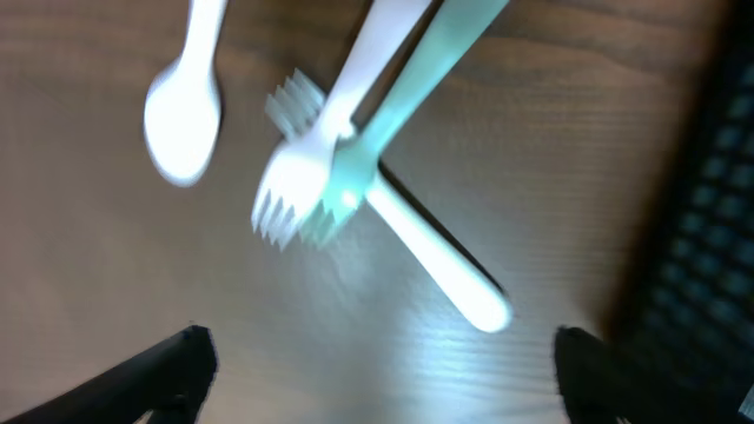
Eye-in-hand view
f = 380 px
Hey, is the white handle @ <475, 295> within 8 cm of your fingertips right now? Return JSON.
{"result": false}

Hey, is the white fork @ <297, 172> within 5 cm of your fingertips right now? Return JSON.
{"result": false}

